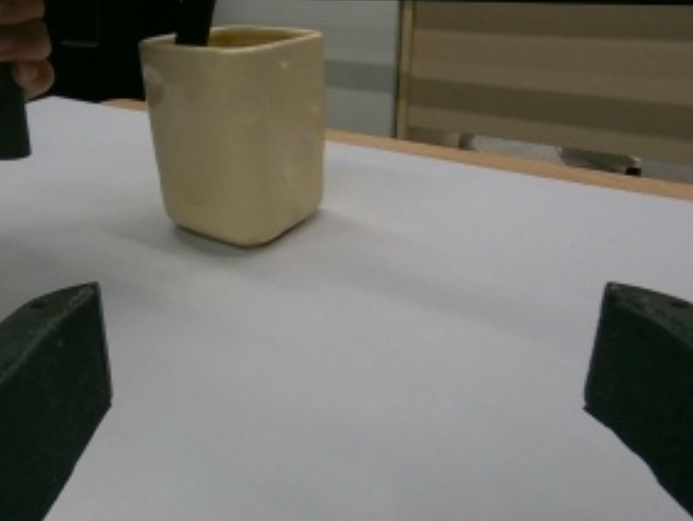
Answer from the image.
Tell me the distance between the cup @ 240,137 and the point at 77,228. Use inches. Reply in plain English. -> The real-world distance between the cup @ 240,137 and the point at 77,228 is approximately 5.5 inches.
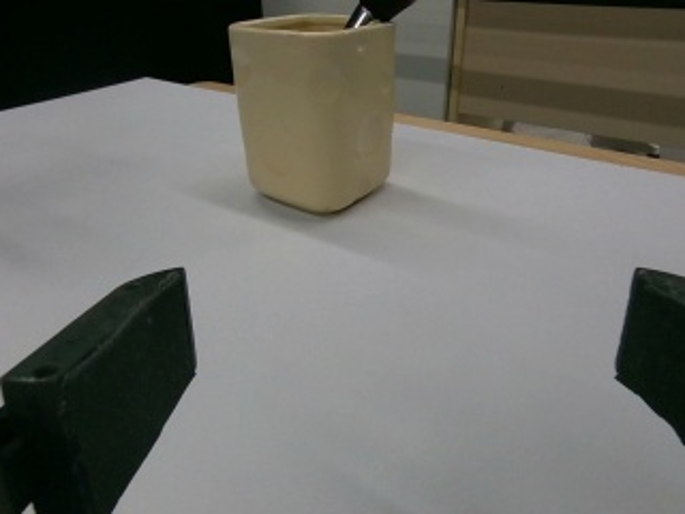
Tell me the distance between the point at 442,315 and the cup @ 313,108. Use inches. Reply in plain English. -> The real-world distance between the point at 442,315 and the cup @ 313,108 is approximately 5.3 inches.
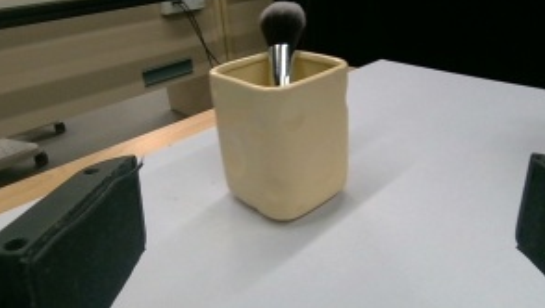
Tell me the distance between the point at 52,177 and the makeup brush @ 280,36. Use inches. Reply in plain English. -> The real-world distance between the point at 52,177 and the makeup brush @ 280,36 is approximately 11.9 inches.
